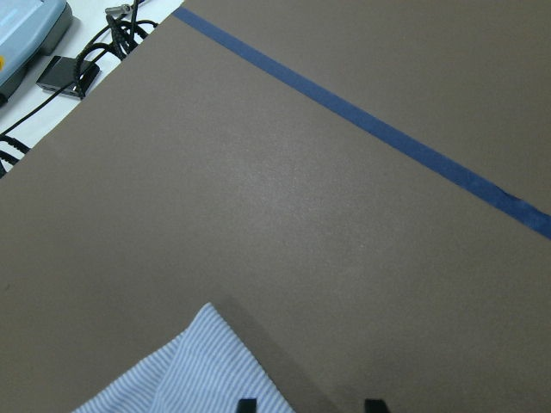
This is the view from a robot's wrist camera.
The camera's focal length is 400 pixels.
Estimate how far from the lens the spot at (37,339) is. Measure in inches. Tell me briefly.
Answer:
Looks like 8.9 inches.
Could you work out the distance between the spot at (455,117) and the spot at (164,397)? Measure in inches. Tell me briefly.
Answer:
I get 8.0 inches.
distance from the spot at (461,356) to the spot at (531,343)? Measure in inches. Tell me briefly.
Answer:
Straight line: 1.1 inches.
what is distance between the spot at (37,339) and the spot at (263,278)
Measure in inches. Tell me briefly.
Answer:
It comes to 5.4 inches.
